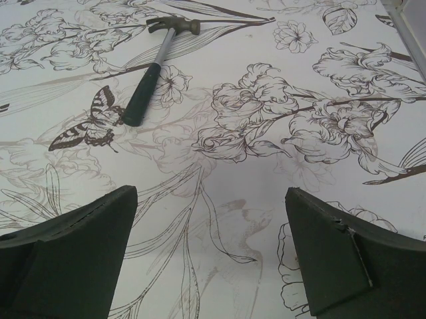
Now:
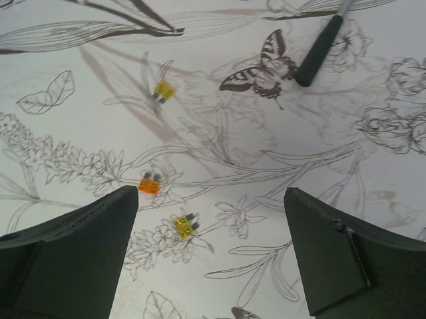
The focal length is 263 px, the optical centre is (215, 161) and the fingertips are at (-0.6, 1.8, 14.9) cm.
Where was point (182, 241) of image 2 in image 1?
out of view
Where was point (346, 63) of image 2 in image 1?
[173, 98]
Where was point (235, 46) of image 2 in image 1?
[64, 108]
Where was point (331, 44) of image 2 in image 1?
[155, 86]
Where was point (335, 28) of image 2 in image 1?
[155, 72]
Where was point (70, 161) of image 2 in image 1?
out of view
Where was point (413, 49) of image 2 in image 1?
[227, 76]
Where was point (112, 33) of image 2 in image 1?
out of view
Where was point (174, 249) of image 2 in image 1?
out of view
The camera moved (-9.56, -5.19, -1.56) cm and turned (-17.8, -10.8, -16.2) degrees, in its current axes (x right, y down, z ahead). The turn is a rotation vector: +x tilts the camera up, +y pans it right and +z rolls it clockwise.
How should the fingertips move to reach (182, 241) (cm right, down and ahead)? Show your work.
Match in image 1: out of view, so can't triangulate
Depth ≈ 23.6 cm
Right of the camera = (x − centre x) × depth / focal length = (182 − 215) × 23.6 / 263 = -3.0 cm
Down from the camera = (y − centre y) × depth / focal length = (241 − 161) × 23.6 / 263 = 7.2 cm
Offset = (right, down, depth) − fingertips = (-3.0, 7.2, 23.6) − (-0.6, 1.8, 14.9) = (-2.4, 5.4, 8.7) cm
Between the fingers? no
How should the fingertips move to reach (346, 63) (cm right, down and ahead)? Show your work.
Match in image 1: (173, 98)
Lens distortion: small
Without the rotation = (173, 98) rotated by (17.8, 10.8, 16.2) degrees = (255, -1)
Parallax in x = 255 − 346 = -91 px
Pixels from centre = 255 − 215 = 40 px
Depth = (focal length × move right − pixels from centre × move ahead) / parallax = (263 × (-9.56) − 40 × (-1.56)) / (-91) = (-2514.28 − (-62.4)) / (-91) = -2451.88 / (-91) = 26.9 cm
Right of the camera ≈ 13.6 cm
Down from the camera ≈ -10.1 cm
Offset = (right, down, depth) − fingertips = (13.6, -10.1, 26.9) − (-0.6, 1.8, 14.9) = (14.2, -11.9, 12.0) cm
Between the fingers? no
